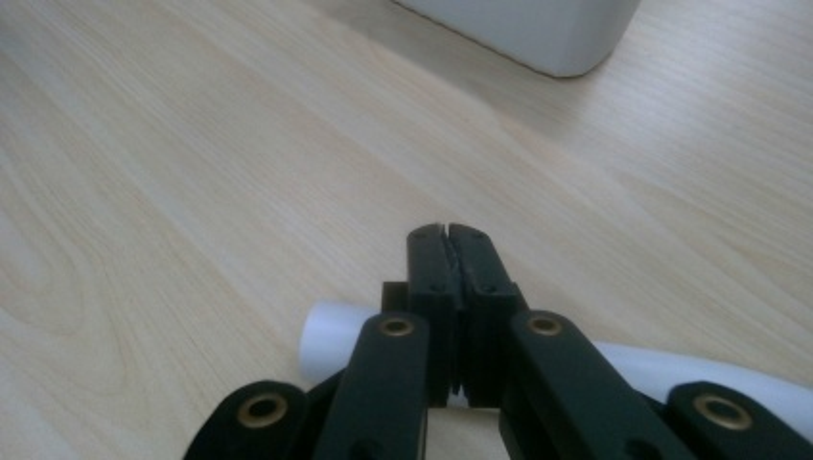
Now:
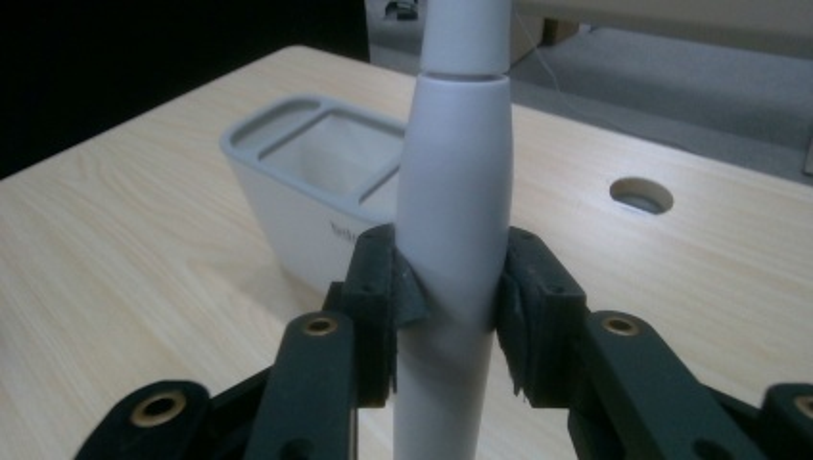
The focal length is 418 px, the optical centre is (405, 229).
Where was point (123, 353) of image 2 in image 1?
[187, 66]
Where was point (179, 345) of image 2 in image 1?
[259, 63]
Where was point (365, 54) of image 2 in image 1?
out of view
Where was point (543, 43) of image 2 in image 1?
out of view
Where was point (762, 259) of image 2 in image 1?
out of view
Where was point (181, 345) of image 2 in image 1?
[262, 63]
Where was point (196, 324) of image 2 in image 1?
[278, 44]
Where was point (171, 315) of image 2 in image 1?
[243, 33]
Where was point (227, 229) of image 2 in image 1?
out of view
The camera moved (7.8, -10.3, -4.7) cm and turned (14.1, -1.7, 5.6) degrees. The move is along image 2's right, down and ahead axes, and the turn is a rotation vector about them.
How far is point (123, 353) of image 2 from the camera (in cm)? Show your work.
In image 1: (187, 66)
Lens distortion: small
Without the rotation = (187, 66) rotated by (-14.1, 1.7, -5.6) degrees = (205, 197)
Disparity in y = 197 - 353 = -156 px
Pixels from centre = 197 - 229 = -32 px
Depth = (focal length * move down - pixels from centre * move ahead) / disparity = (418 * (-10.3) - (-32) * (-4.7)) / (-156) = (-4305.4 - 150.4) / (-156) = -4455.8 / (-156) = 28.6 cm
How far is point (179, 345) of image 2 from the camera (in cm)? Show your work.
In image 1: (259, 63)
Lens distortion: small
Without the rotation = (259, 63) rotated by (-14.1, 1.7, -5.6) degrees = (271, 187)
Disparity in y = 187 - 345 = -158 px
Pixels from centre = 187 - 229 = -42 px
Depth = (focal length * move down - pixels from centre * move ahead) / disparity = (418 * (-10.3) - (-42) * (-4.7)) / (-158) = (-4305.4 - 197.4) / (-158) = -4502.8 / (-158) = 28.5 cm
